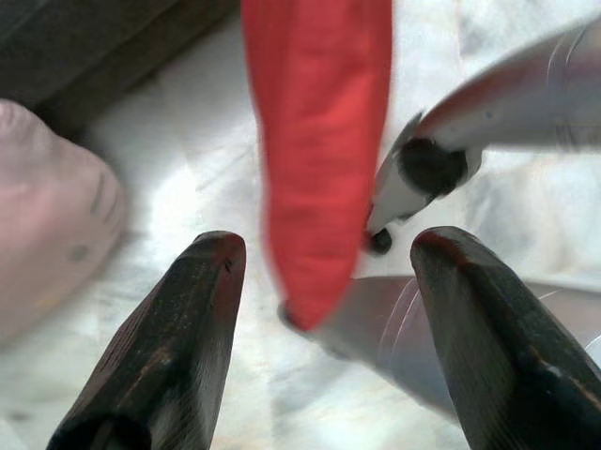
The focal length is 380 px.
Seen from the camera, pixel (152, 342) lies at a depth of 5.8 cm.
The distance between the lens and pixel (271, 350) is 72.2 cm.
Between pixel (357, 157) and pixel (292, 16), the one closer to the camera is pixel (292, 16).
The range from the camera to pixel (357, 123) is 19.1 cm.
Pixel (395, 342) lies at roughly 24.7 cm from the camera.
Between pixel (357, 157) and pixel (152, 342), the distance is 16.0 cm.
